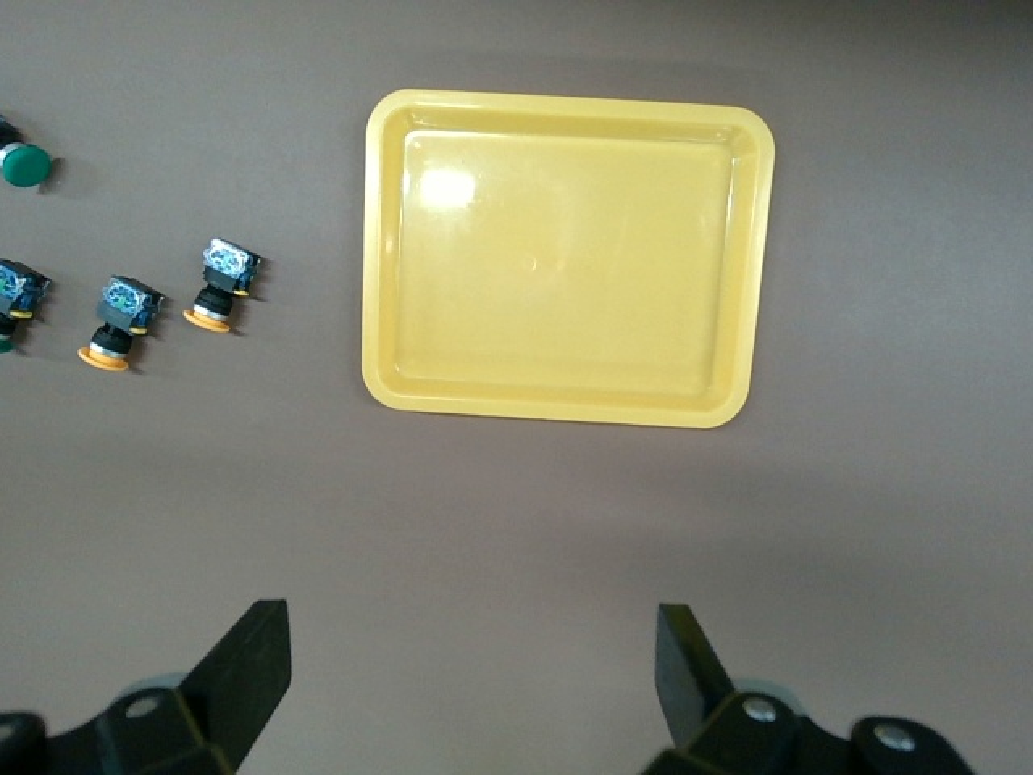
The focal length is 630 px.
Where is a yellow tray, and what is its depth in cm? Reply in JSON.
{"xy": [565, 246], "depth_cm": 55.0}
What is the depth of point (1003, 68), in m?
0.519
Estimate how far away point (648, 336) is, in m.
0.560
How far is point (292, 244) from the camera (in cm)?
55.7
